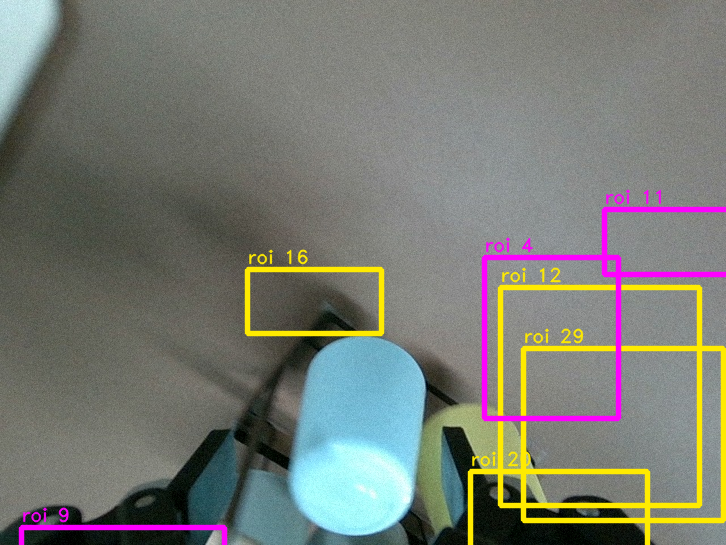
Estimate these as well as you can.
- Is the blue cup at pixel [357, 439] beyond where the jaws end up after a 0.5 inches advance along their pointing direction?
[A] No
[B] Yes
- [B]
